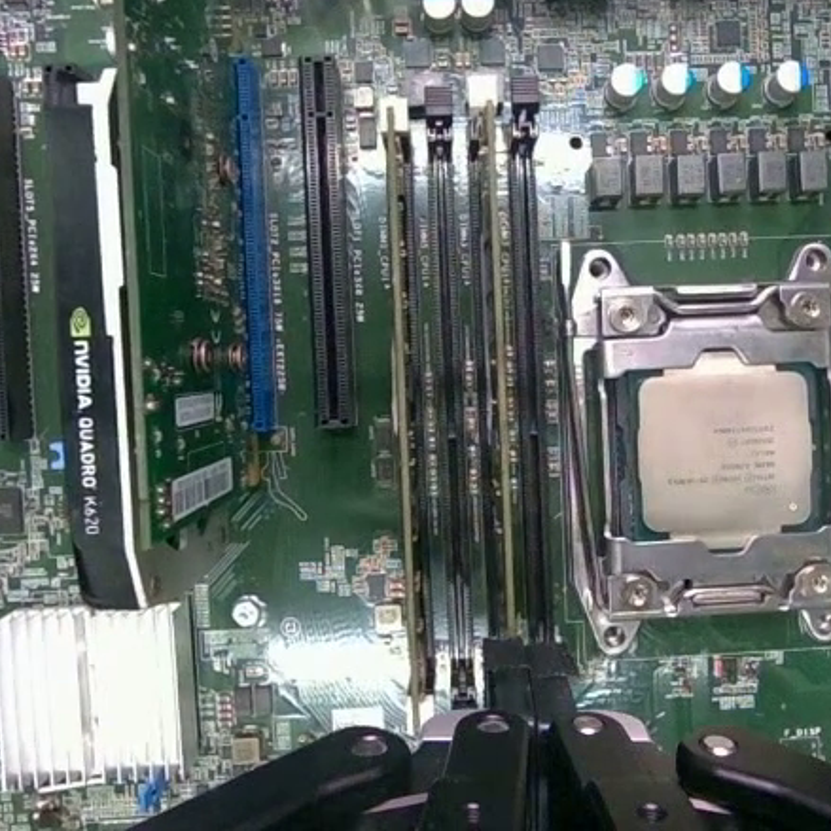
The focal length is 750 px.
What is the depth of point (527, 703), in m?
0.13
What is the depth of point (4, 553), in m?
0.19
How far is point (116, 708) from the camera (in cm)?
18.0
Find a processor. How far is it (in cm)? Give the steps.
Position in the image: (727, 455)
Edge pixels: (724, 354), (724, 548)
Size in pixels = 548 - 354 = 194 px
Physical size ≈ 4.8 cm
Depth = focal length × physical size / size in pixels = 750 × 4.8 / 194 = 18.6 cm
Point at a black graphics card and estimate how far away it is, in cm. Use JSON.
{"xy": [93, 301], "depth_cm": 11.9}
